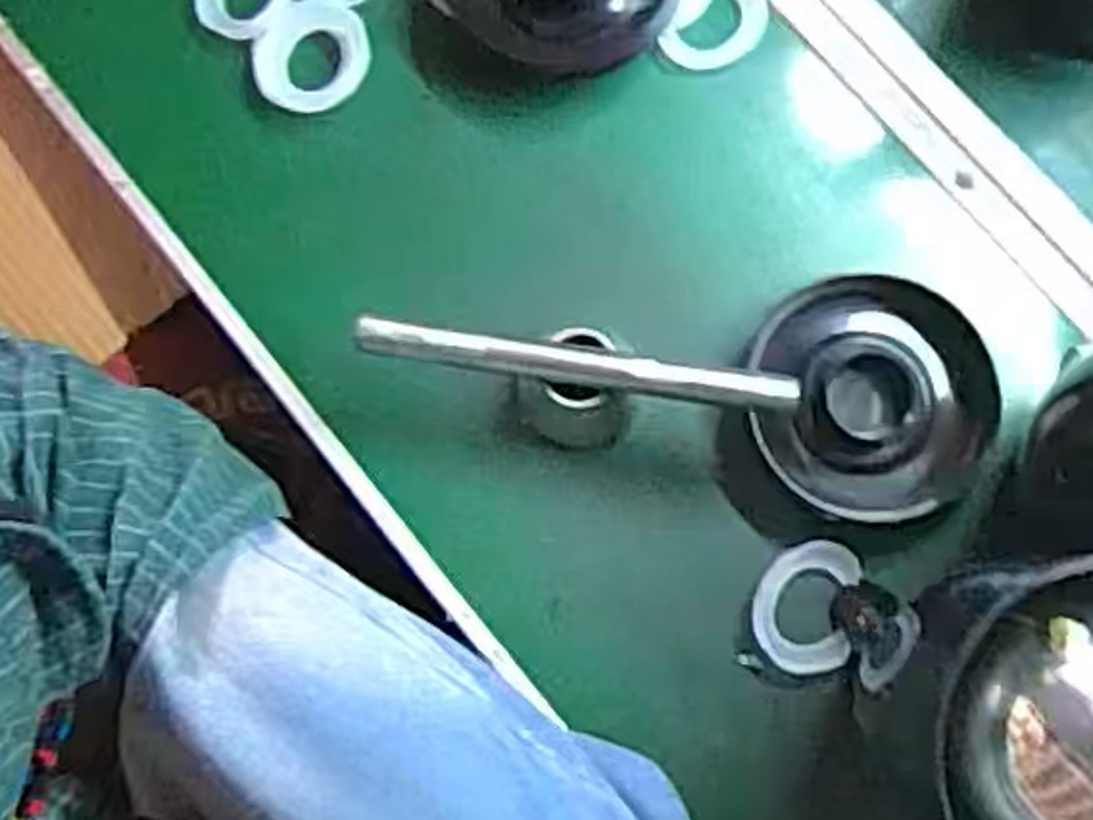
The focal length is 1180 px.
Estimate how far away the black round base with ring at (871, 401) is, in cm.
57.8
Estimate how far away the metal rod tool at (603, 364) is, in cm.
53.8
